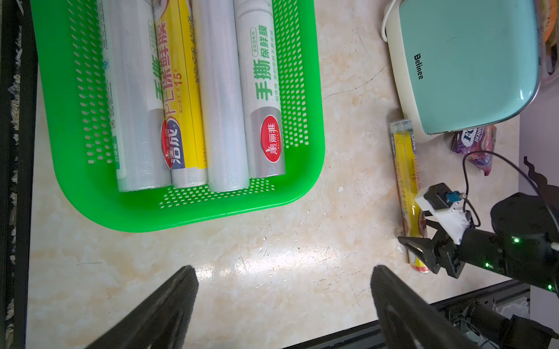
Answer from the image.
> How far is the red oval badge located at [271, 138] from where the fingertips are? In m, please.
0.160
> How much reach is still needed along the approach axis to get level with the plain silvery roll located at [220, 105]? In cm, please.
16.5
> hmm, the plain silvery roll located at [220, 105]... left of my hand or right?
left
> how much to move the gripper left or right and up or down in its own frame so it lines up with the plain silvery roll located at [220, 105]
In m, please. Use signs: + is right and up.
[-0.069, 0.047]
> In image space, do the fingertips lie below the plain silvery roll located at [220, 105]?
yes
